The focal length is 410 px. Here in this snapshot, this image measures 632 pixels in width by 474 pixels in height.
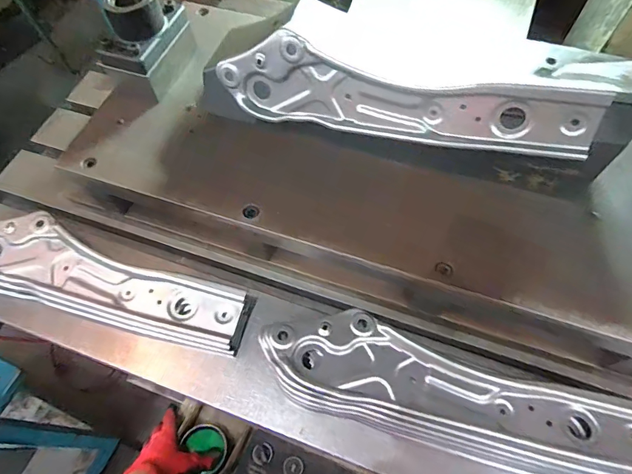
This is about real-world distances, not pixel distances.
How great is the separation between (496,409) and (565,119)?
0.33m

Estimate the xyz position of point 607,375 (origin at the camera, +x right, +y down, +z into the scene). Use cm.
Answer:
(36.2, 17.3, 51.5)

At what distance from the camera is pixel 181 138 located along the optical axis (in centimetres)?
59.0

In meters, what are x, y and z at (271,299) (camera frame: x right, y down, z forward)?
(-0.066, 0.091, 0.595)

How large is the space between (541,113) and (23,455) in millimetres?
1197

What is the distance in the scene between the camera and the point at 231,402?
531mm

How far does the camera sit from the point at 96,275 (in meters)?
0.58

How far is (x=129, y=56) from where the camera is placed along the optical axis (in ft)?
1.81

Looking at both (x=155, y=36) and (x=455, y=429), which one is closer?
(x=455, y=429)

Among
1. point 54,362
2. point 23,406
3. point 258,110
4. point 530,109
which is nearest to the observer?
point 530,109

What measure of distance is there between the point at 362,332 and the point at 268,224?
247 mm

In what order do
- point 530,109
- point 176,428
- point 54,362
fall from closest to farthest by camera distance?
point 530,109 < point 176,428 < point 54,362

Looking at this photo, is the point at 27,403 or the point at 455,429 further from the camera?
the point at 27,403

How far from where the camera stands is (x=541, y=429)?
454mm

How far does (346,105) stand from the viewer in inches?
19.82

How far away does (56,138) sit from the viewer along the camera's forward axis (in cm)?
78.7

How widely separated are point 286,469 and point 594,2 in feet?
3.67

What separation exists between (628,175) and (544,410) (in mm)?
321

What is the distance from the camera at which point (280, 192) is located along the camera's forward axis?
64.8 cm

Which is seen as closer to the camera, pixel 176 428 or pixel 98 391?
pixel 176 428

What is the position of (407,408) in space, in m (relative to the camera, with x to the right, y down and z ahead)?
(0.104, 0.197, 0.469)

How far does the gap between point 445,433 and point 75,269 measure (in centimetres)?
54.1

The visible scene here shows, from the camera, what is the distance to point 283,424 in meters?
0.52
